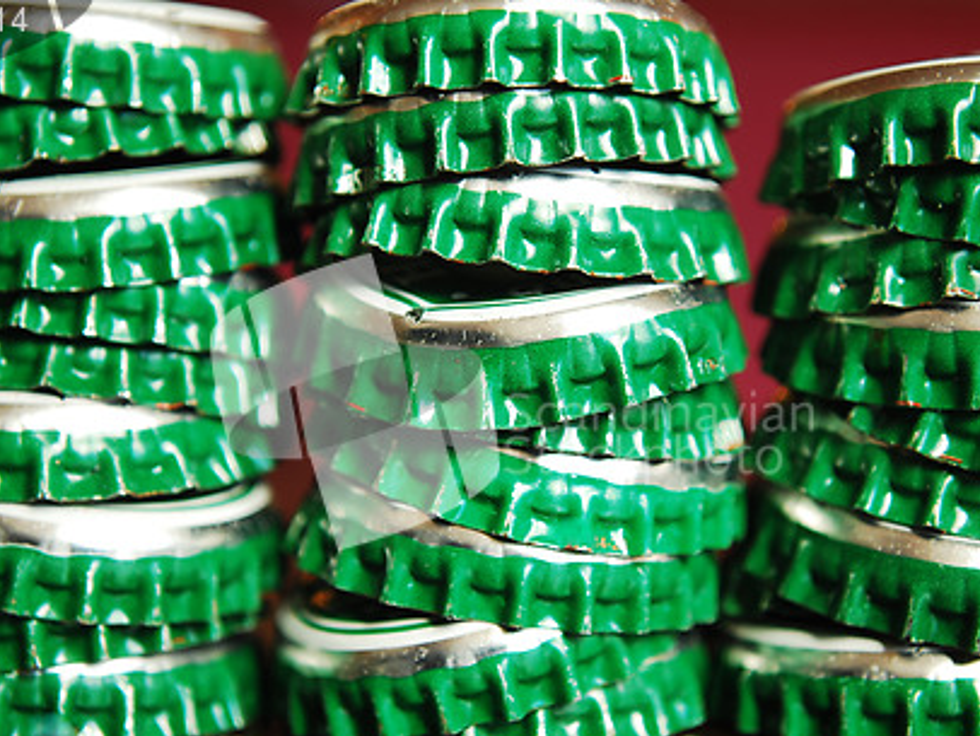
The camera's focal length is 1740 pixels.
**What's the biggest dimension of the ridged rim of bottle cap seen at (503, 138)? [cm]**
3.1 cm.

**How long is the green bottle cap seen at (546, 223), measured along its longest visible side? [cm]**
3.1 cm.

